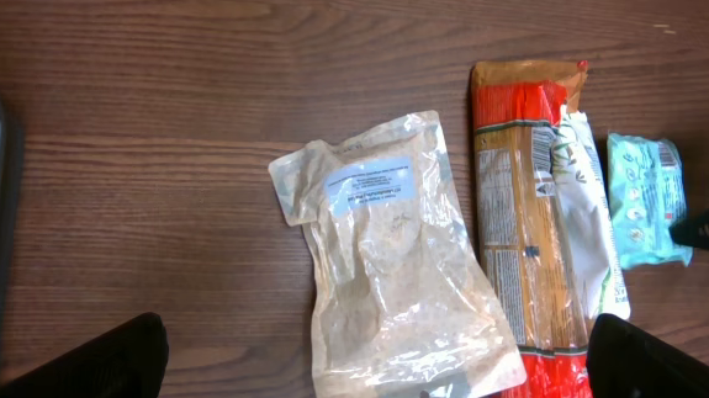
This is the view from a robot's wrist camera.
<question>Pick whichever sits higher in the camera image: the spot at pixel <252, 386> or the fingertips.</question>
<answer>the fingertips</answer>
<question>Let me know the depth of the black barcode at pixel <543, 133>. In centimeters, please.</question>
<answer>31.3 cm</answer>
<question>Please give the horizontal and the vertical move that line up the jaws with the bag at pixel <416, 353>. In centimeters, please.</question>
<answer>right: 3.5 cm, down: 16.7 cm</answer>
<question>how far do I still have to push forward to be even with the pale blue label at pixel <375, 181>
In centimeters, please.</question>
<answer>21.4 cm</answer>
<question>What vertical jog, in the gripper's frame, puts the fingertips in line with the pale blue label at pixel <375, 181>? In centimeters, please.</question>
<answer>down: 5.6 cm</answer>
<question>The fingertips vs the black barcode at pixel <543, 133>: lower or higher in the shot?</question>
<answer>lower</answer>
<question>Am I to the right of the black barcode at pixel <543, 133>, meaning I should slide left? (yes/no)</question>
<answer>no</answer>
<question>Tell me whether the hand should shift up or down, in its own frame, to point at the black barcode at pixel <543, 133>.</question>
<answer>down</answer>
